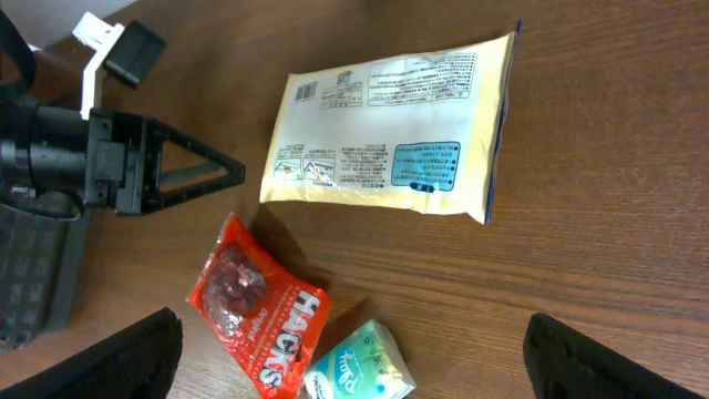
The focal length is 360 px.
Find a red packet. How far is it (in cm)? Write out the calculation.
Position in the image: (264, 310)
Endpoints: (226, 348), (289, 274)
Apparent size = √((289 - 226)² + (348 - 274)²) = 97 px
True size ≈ 8.7 cm
Distance = focal length · true size / apparent size = 360 · 8.7 / 97 = 32.3 cm
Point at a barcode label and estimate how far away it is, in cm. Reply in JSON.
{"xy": [306, 90], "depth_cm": 33.3}
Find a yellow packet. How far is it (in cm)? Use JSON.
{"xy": [384, 142], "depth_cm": 27.8}
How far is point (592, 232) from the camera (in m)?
0.225
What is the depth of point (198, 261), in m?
0.407
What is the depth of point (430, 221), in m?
0.279
